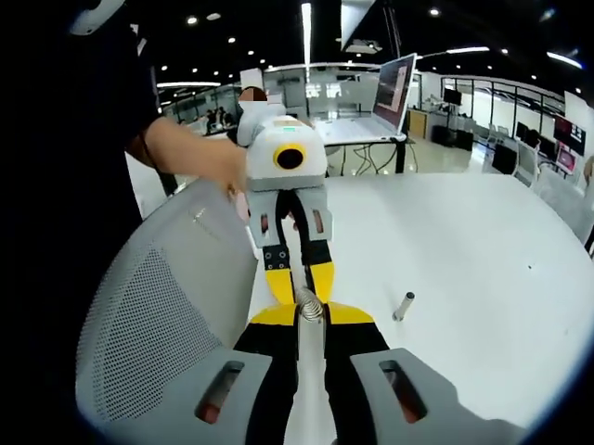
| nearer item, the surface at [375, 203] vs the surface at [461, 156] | the surface at [375, 203] |
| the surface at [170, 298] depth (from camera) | 0.18 m |
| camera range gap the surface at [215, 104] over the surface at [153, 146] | 3.83 m |
